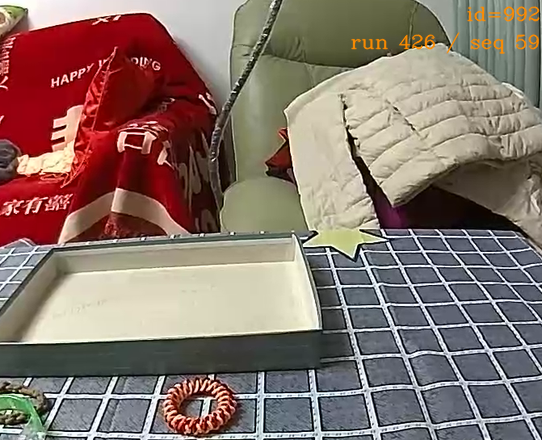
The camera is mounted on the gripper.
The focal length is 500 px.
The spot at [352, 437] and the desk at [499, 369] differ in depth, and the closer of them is the spot at [352, 437].
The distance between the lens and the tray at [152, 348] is 0.36 m.
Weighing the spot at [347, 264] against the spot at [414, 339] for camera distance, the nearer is the spot at [414, 339].
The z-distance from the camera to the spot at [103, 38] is 1.66 m.
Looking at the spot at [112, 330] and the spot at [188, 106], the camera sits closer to the spot at [112, 330].
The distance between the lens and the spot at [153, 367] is 0.37 m.
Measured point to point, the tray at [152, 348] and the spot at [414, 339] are 0.22 m apart.
